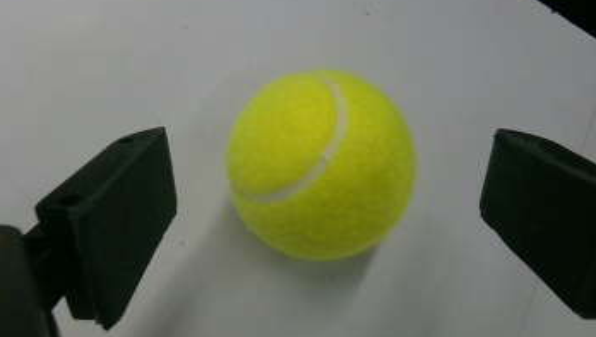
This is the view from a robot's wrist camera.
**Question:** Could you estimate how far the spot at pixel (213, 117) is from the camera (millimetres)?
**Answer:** 172 mm

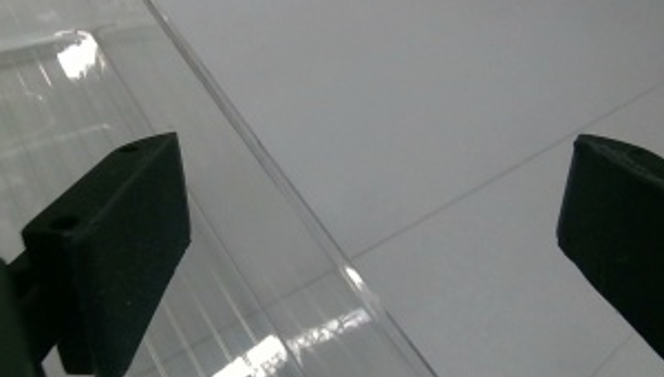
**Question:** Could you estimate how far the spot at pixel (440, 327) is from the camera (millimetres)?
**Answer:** 177 mm

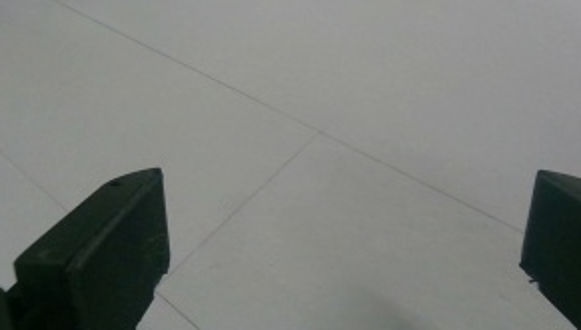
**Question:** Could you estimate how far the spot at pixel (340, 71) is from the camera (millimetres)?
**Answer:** 220 mm

